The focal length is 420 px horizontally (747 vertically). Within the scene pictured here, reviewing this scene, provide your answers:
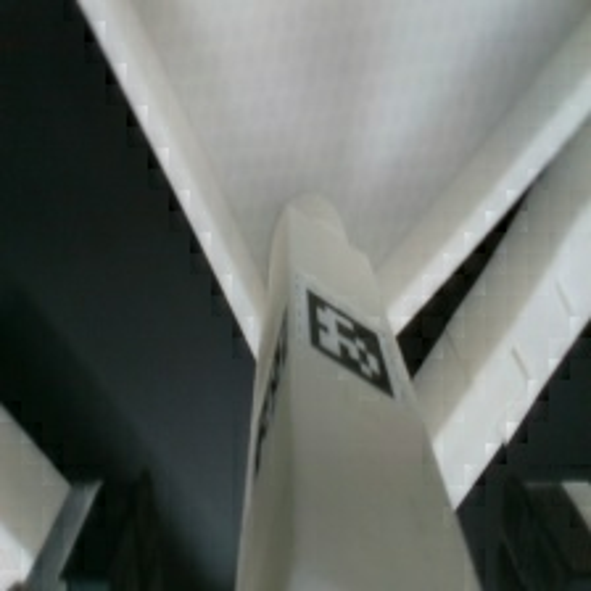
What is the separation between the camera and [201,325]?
186 millimetres

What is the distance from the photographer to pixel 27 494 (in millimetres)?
179

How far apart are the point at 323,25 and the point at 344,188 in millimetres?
37

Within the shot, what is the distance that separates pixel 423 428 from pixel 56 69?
0.156m

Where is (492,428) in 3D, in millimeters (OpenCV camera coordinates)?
(76, 31, 166)

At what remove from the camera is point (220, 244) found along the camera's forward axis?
15.1cm

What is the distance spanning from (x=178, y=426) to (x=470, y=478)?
0.129 m

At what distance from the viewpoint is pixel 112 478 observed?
200 mm

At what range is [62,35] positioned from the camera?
160 mm

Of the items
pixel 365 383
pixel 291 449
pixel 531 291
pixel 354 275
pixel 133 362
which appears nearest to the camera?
pixel 291 449

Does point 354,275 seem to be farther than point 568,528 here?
Yes

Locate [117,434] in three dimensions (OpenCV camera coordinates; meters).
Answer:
(-0.085, 0.038, 0.195)

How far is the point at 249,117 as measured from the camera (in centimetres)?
16.7

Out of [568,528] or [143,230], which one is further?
[143,230]

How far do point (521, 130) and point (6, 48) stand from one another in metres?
0.198

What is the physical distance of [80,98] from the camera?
165mm

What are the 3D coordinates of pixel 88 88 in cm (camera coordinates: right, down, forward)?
(-8.3, -4.5, 16.4)

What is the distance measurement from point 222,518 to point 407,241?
0.382ft

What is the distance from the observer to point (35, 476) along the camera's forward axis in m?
0.186

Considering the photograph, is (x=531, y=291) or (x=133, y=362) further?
(x=133, y=362)

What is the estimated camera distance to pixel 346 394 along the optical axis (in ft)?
0.265

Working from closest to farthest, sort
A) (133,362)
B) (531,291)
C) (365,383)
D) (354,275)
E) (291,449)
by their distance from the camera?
(291,449)
(365,383)
(354,275)
(531,291)
(133,362)

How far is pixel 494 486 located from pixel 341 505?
17.6 centimetres
